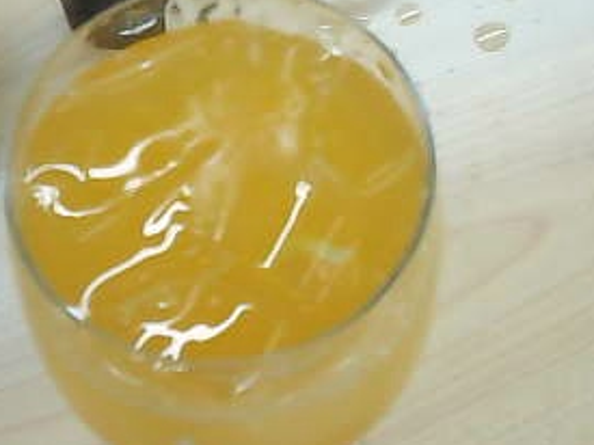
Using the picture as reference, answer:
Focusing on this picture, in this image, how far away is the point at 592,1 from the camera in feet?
1.31

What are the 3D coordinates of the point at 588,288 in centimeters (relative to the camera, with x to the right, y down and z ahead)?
(10.1, 2.2, 35.0)

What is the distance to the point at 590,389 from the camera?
0.34 metres

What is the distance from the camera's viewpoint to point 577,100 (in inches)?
14.96

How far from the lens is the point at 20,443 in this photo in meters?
0.33

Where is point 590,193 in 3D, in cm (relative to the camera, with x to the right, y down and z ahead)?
(10.7, -1.1, 36.4)

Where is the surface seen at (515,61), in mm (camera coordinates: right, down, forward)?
(86, -64, 387)

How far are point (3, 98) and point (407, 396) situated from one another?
0.19 m

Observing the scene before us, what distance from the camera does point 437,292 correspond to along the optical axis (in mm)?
347

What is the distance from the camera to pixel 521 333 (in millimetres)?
343

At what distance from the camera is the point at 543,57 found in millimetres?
388

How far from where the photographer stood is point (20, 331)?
340 mm

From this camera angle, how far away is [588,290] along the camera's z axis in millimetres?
350
